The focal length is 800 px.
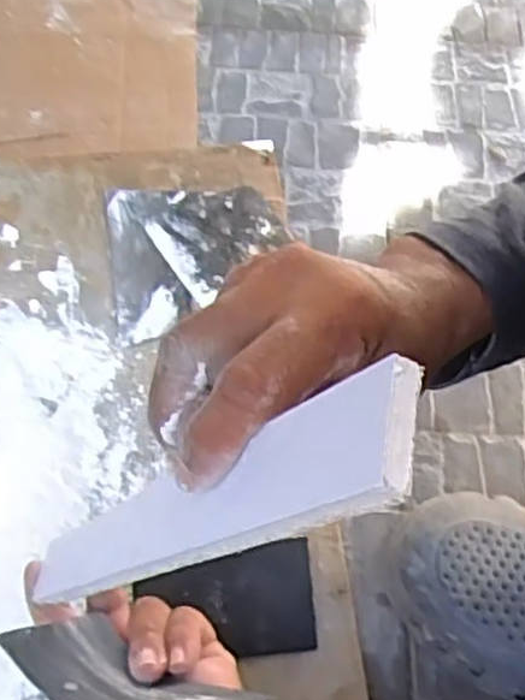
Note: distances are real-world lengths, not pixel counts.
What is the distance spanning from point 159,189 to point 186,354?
0.447m

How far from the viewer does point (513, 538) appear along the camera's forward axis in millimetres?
521

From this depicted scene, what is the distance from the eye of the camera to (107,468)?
0.573 m

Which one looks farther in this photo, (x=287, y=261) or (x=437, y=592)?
(x=437, y=592)

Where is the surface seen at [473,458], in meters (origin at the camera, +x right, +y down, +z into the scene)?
(0.155, 0.078, 0.600)

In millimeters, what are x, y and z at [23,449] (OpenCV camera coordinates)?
(-170, 69, 577)

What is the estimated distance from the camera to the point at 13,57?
73.9 centimetres

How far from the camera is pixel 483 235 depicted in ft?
1.098

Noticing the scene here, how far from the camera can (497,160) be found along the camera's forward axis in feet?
2.392

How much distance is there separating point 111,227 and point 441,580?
368mm

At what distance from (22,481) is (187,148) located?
31.4 cm

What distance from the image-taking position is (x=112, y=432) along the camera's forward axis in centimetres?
58.4

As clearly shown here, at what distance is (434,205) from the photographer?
705 mm

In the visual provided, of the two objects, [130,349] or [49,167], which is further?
[49,167]

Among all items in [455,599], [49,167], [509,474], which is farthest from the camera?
[49,167]

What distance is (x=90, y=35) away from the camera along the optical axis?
767mm

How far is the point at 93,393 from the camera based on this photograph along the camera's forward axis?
59.5cm

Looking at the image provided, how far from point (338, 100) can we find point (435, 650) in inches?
19.34

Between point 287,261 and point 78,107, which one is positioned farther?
point 78,107

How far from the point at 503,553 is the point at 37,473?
314 mm

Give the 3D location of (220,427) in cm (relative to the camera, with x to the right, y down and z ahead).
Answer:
(-1.3, 2.3, 24.8)

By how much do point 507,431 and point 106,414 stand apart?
30.1 cm

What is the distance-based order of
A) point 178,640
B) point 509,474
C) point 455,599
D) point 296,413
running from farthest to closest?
1. point 509,474
2. point 455,599
3. point 178,640
4. point 296,413
